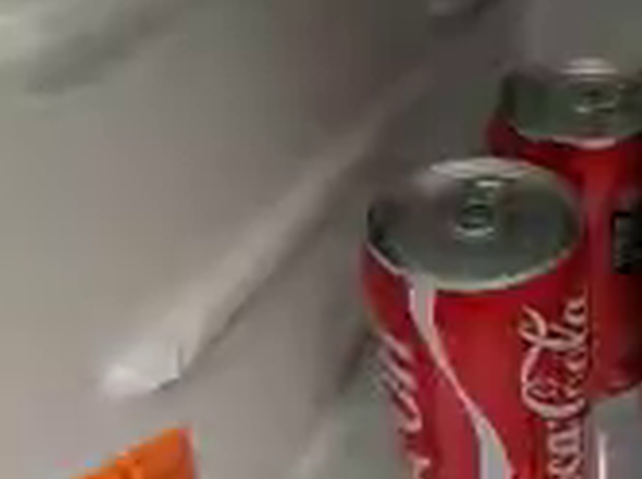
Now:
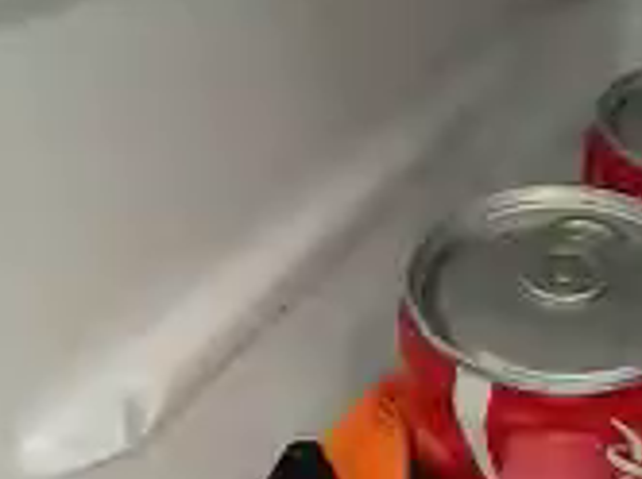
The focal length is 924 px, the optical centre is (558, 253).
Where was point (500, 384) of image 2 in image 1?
[440, 290]
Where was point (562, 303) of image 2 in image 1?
[477, 235]
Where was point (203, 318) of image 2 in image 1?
[216, 284]
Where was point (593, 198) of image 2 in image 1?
[490, 165]
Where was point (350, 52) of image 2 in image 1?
[300, 78]
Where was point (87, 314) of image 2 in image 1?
[139, 282]
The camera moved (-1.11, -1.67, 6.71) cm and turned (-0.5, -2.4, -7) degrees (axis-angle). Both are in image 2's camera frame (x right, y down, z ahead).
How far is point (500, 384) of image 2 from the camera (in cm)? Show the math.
Match in image 1: (440, 290)
Lens distortion: small
Corrected for the turn = (440, 290) rotated by (0.5, 2.4, 7) degrees = (476, 270)
Parallax in y = 270 - 384 = -114 px
Pixels from centre = 270 - 253 = 17 px
Depth = (focal length * move down - pixels from centre * move ahead) / parallax = (924 * (-1.67) - 17 * 6.71) / (-114) = (-1543.08 - 114.07) / (-114) = -1657.15 / (-114) = 14.5 cm
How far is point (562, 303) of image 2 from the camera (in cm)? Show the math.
Match in image 1: (477, 235)
Lens distortion: small
Corrected for the turn = (477, 235) rotated by (0.5, 2.4, 7) degrees = (519, 220)
Parallax in y = 220 - 303 = -83 px
Pixels from centre = 220 - 253 = -33 px
Depth = (focal length * move down - pixels from centre * move ahead) / parallax = (924 * (-1.67) - (-33) * 6.71) / (-83) = (-1543.08 - (-221.43)) / (-83) = -1321.65 / (-83) = 15.9 cm
